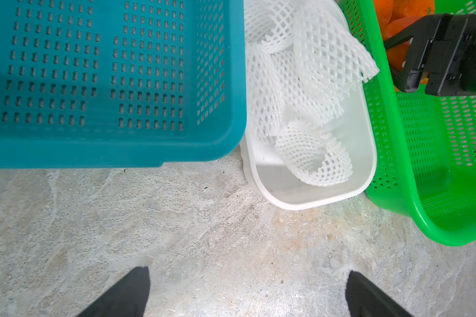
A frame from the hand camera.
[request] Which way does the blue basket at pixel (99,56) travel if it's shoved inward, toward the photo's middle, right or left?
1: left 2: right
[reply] 2
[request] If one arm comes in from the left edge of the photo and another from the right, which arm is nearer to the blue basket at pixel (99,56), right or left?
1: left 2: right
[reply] 1
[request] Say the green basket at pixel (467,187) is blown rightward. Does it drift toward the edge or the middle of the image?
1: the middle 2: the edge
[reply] 2
